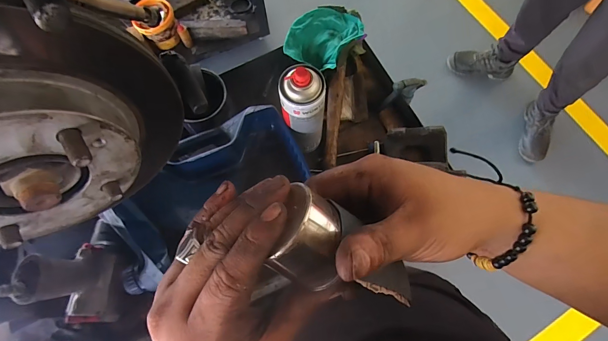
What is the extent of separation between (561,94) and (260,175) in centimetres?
121.2

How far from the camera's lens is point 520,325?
0.629 m

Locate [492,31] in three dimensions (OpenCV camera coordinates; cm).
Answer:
(89.3, -66.0, 150.9)

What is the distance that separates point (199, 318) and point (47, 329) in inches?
18.98

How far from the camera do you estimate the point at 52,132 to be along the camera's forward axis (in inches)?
7.50

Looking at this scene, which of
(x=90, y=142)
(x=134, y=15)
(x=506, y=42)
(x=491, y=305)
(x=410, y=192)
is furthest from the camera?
(x=506, y=42)

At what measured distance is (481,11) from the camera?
1.595 meters

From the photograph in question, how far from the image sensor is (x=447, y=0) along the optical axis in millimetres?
1592

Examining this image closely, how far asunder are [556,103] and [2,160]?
1606 mm

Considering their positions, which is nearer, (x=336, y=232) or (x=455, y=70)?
(x=336, y=232)

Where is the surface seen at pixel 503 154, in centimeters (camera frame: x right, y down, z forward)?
(86.4, -7.0, 138.5)

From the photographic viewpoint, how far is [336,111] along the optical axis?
1.964ft

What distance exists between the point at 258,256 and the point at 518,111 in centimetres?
165.3

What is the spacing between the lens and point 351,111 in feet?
2.036

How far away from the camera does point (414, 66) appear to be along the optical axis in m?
1.578

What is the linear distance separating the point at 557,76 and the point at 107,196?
148.3 centimetres

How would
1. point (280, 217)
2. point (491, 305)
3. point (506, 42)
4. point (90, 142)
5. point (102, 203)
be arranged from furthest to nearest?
1. point (506, 42)
2. point (491, 305)
3. point (102, 203)
4. point (90, 142)
5. point (280, 217)

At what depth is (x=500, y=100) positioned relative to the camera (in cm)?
146.6

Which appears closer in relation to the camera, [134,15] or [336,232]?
[336,232]

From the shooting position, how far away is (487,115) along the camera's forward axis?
4.686 ft

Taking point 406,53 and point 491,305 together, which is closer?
point 491,305

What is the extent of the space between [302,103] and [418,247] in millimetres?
295

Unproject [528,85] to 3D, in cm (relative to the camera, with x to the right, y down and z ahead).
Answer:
(104.5, -39.3, 148.3)
